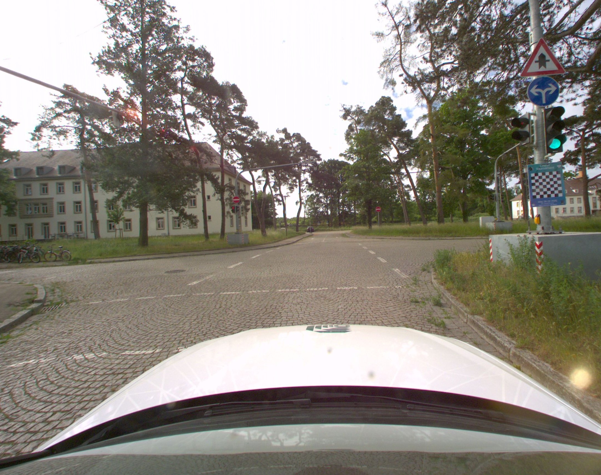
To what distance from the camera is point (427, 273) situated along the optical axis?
753 centimetres

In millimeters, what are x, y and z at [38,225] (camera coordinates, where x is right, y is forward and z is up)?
(-45878, 51885, 2327)

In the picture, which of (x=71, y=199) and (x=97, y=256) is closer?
(x=97, y=256)

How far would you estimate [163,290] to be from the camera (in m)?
7.85

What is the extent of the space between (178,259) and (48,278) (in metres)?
5.09

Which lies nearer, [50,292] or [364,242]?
[50,292]

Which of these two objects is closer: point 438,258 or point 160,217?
point 438,258

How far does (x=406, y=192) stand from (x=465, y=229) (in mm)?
39813

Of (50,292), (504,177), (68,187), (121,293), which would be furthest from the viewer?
(504,177)

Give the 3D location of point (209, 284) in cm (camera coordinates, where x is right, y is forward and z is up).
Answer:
(-250, 788, -130)

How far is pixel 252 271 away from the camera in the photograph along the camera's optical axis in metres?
9.90

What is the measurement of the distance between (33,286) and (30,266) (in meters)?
9.70

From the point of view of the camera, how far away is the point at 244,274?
9.24 m

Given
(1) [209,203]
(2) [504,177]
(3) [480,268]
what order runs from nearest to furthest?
(3) [480,268], (1) [209,203], (2) [504,177]

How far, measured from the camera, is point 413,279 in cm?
668

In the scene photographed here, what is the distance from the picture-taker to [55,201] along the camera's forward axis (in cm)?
5125

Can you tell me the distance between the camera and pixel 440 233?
23244 mm

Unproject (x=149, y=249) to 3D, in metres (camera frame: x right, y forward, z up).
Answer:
(-10.61, 20.31, -0.81)

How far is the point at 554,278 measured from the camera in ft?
10.7

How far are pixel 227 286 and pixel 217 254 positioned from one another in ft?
37.5

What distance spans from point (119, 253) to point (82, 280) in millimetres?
9465

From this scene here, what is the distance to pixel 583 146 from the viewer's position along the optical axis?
25.5 metres

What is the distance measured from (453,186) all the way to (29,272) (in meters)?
29.3
